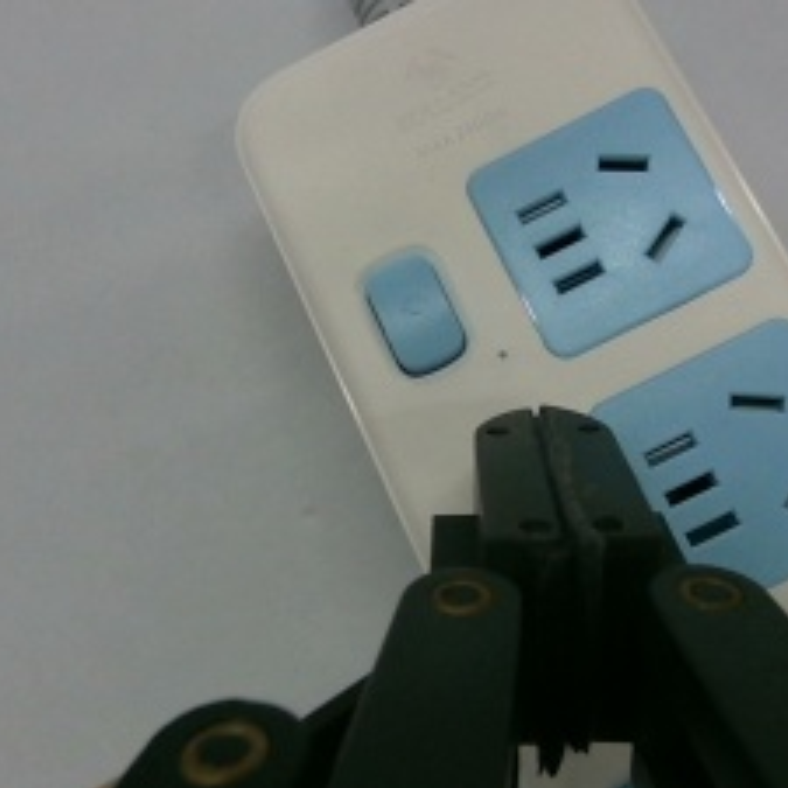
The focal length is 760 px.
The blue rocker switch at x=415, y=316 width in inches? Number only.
0.4
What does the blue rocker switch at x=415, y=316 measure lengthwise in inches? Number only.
0.7
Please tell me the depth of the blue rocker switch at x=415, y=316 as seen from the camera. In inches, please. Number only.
4.6
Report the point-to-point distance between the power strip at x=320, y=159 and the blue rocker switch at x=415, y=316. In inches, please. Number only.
1.3
